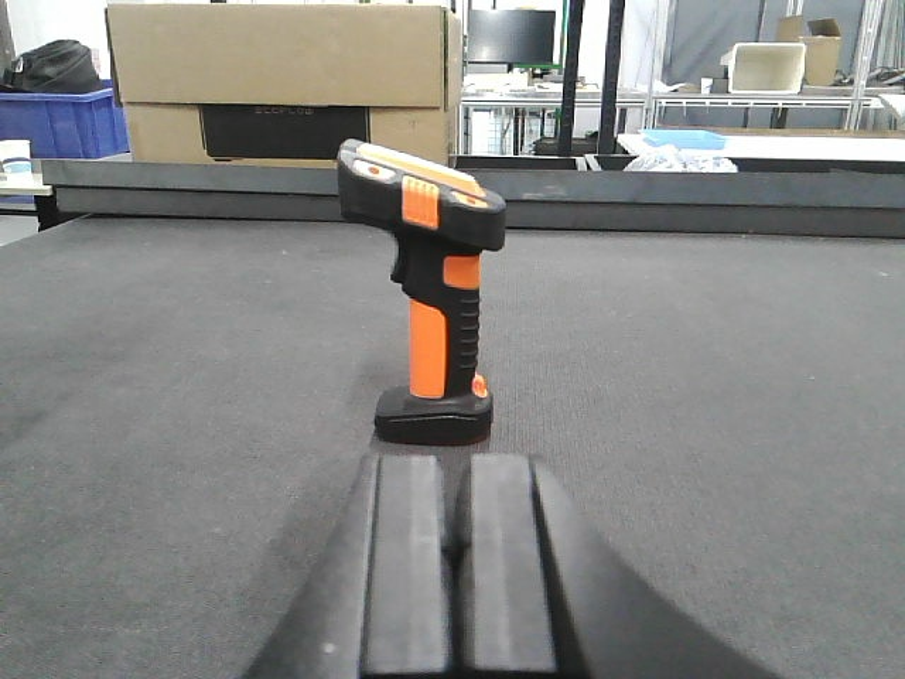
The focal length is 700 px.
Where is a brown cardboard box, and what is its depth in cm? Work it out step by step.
Position in the image: (236, 84)
Opposite edges: (117, 84), (459, 86)
Size in pixels = sqrt((459 - 117)**2 + (86 - 84)**2) = 342 px
True size ~ 49.8 cm
Depth = focal length * true size / size in pixels = 700 * 49.8 / 342 = 101.9 cm
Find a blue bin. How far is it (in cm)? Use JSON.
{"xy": [67, 126], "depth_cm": 173.5}
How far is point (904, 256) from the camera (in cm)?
85.2
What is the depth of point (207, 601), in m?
0.33
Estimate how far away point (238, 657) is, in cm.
29.6
